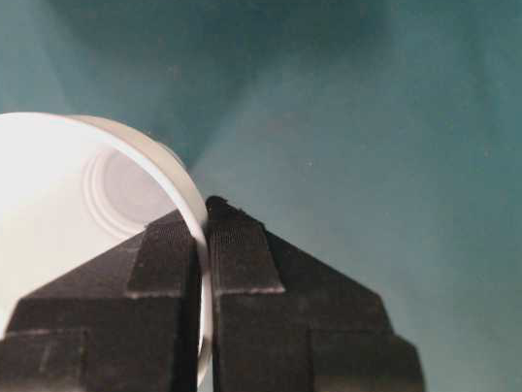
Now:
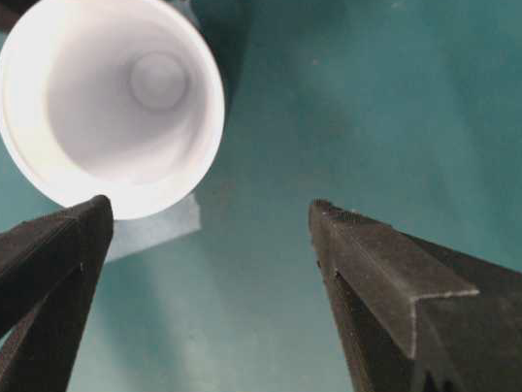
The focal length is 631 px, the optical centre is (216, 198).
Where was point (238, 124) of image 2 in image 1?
[185, 59]
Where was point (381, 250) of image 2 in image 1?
on the gripper
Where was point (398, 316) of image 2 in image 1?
on the gripper
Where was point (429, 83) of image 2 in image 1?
[454, 0]
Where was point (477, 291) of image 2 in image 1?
on the gripper
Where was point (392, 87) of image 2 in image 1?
[402, 6]
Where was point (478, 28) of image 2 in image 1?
out of view
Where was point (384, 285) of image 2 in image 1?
on the gripper
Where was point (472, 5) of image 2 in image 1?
out of view
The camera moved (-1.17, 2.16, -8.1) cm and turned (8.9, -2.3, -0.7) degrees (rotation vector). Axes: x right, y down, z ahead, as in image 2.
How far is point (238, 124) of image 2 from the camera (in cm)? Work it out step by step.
Match in image 1: (185, 59)
Lens distortion: small
Corrected for the turn = (185, 59) rotated by (-8.9, 2.3, 0.7) degrees = (212, 159)
Parallax in y = 159 - 124 = 35 px
Pixels from centre = 159 - 198 = -39 px
Depth = (focal length × move down - pixels from centre × move ahead) / parallax = (631 × 2.16 - (-39) × (-8.1)) / 35 = (1362.96 - 315.9) / 35 = 1047.06 / 35 = 29.9 cm
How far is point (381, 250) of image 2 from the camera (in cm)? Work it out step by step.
Match in image 1: it moves with the camera, so can't triangulate
Depth by eye ≈ 10.5 cm
